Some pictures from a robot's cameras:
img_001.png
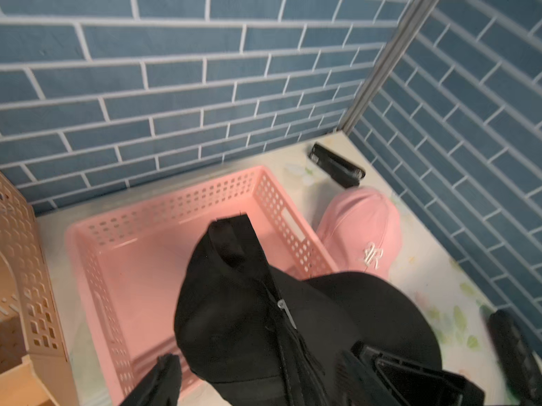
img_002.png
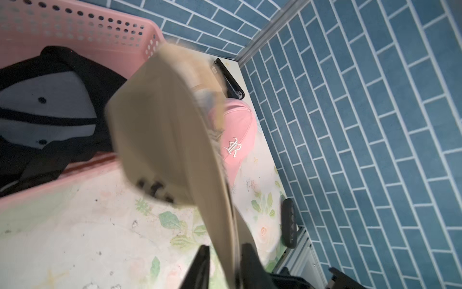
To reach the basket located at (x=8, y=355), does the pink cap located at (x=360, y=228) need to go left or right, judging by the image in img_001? left
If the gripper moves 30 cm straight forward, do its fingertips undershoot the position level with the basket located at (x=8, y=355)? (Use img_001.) no
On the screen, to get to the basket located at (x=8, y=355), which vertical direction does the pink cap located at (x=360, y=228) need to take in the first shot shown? down
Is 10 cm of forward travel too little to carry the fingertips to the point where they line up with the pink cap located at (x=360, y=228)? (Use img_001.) yes
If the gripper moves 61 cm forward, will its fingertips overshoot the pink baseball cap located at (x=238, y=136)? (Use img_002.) yes
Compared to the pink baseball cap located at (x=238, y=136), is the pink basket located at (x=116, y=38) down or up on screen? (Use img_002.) up
